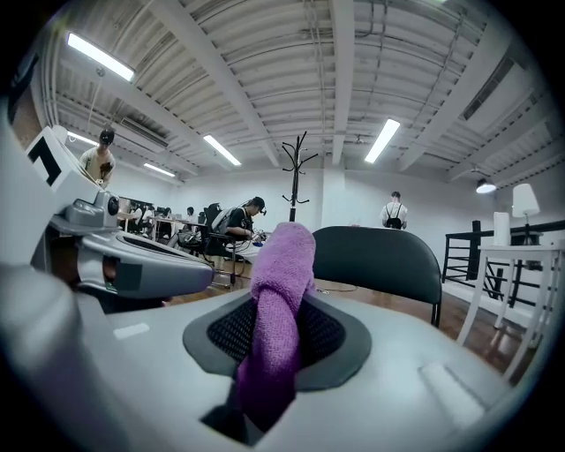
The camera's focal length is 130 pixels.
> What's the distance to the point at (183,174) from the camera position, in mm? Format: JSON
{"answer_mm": 4494}
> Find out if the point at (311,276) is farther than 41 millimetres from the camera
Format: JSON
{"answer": true}
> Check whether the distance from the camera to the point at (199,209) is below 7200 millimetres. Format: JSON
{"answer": true}
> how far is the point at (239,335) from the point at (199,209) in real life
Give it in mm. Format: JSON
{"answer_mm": 5019}
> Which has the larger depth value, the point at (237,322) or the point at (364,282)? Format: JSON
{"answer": "point at (364,282)"}
